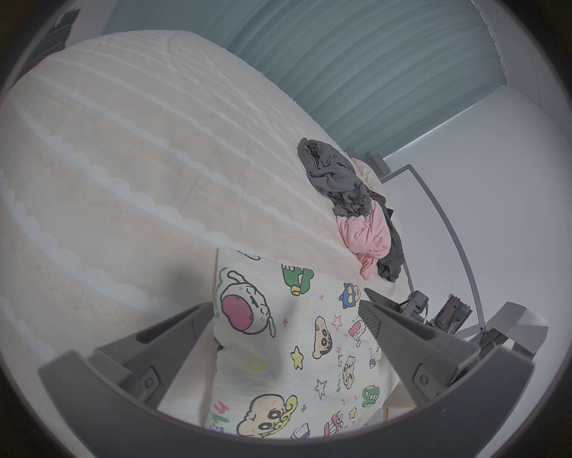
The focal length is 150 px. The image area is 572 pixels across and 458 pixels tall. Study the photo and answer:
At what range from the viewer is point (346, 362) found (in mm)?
155

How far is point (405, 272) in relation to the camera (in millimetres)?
919

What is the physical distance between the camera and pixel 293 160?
0.36 metres

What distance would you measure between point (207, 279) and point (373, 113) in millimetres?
1729

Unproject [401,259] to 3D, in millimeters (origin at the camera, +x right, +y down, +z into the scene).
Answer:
(424, 113, 475)

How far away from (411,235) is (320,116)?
1.27 meters

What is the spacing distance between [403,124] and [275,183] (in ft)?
5.81

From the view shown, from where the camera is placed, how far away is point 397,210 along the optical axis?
1158 millimetres

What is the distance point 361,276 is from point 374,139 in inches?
64.24

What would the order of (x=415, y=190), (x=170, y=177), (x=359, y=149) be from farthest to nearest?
(x=359, y=149), (x=415, y=190), (x=170, y=177)

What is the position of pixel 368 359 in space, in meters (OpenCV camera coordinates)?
(0.134, 0.211, 0.183)

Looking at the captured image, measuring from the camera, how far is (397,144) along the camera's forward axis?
1.34m

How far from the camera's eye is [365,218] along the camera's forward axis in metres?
0.36

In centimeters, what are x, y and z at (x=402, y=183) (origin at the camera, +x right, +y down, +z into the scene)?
(110.3, -42.8, 119.6)

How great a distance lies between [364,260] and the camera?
364 mm

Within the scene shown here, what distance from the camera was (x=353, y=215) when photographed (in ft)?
1.23

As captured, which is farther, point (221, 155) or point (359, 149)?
point (359, 149)

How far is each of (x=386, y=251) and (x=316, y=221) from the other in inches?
7.91

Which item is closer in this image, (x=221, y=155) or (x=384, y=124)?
(x=221, y=155)

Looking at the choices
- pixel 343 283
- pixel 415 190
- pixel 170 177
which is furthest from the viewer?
pixel 415 190

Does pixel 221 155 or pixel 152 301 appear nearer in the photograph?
pixel 152 301

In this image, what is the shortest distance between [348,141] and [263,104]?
1320mm

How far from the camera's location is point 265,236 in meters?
0.20
